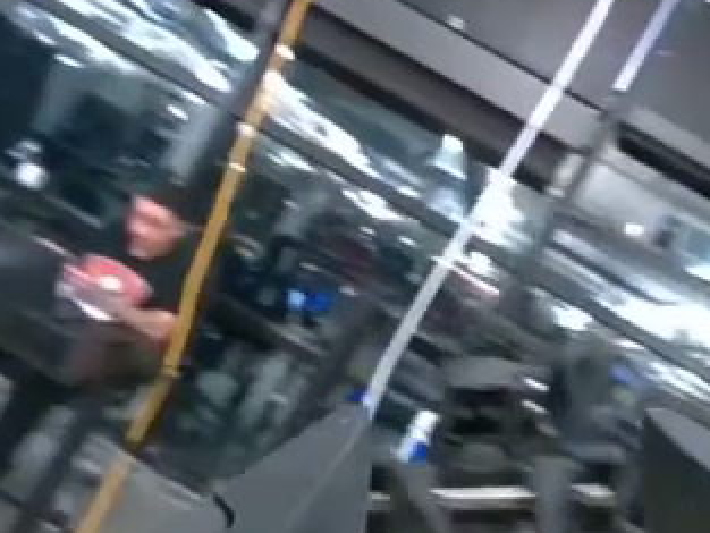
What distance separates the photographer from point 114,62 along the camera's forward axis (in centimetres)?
369.0

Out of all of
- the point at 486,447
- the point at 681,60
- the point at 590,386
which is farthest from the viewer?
the point at 681,60

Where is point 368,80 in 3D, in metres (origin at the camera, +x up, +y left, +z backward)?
(0.885, -0.075, -3.581)

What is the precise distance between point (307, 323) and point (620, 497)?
3137 millimetres

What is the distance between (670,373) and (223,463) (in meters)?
2.17

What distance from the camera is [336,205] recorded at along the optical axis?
11.831 feet

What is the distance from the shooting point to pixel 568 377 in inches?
20.08

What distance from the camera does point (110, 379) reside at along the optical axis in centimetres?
231.6

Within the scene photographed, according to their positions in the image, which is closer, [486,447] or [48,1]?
[486,447]

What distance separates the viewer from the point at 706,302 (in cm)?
346.1

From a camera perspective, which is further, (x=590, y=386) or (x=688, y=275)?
(x=688, y=275)

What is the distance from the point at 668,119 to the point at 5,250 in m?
2.84

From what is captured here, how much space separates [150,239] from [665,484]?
9.469ft

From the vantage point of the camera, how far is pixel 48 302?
2207 millimetres

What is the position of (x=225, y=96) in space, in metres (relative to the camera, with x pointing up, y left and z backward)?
(0.800, 0.599, -3.610)

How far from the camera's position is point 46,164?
3681 millimetres

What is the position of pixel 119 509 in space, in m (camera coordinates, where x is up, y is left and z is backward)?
(-0.905, 0.870, -2.779)

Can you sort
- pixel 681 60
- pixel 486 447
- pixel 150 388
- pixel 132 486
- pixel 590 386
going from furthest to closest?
pixel 681 60, pixel 132 486, pixel 150 388, pixel 590 386, pixel 486 447

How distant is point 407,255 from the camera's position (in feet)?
11.69

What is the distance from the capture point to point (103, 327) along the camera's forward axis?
2.35 metres

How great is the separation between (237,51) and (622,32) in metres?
1.84

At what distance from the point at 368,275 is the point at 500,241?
667 millimetres

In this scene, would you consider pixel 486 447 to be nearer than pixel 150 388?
Yes
